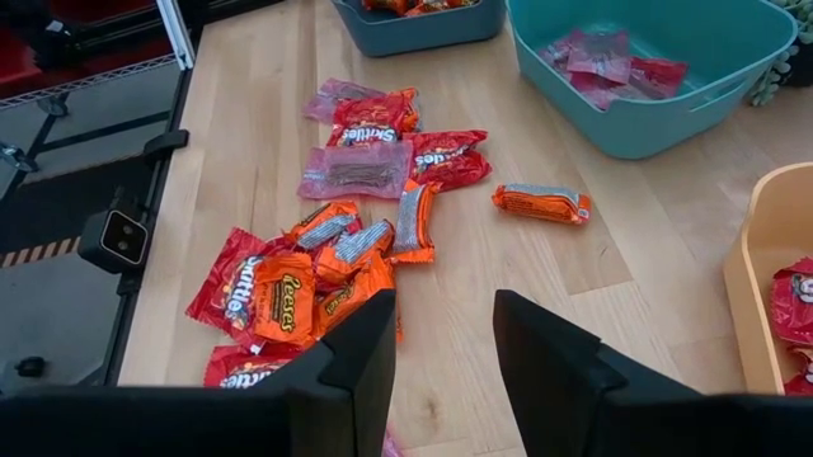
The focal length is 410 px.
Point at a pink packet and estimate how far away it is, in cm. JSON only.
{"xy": [365, 170], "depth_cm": 39.8}
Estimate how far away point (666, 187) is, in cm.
33.1
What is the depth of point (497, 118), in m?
0.409
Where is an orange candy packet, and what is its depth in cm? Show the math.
Position in the image: (551, 203)
Edges: (495, 194), (590, 209)
Size in pixels = √((590 - 495)² + (209 - 194)²) = 96 px
True size ≈ 7.6 cm
Distance from the camera = focal length · true size / size in pixels = 410 · 7.6 / 96 = 32.5 cm
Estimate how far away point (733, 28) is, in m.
0.330
